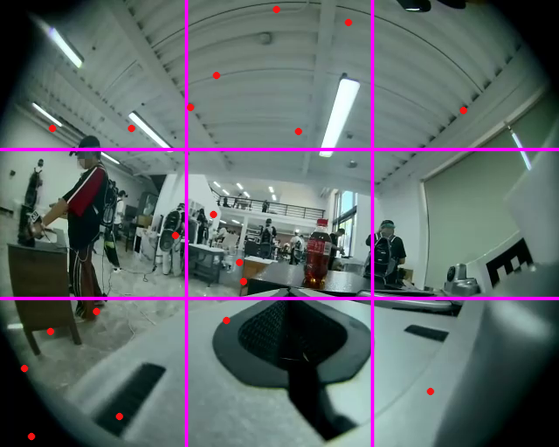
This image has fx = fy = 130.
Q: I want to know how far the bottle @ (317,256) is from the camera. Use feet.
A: I'd estimate 1.0 feet.
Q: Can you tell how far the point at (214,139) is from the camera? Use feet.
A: 7.0 feet from the camera.
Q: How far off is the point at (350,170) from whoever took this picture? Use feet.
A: The camera is 8.3 feet from the point at (350,170).
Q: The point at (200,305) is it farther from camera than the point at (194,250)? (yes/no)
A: no
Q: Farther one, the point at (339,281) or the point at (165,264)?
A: It's the point at (165,264).
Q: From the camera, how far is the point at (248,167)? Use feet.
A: I'd say 9.7 feet.
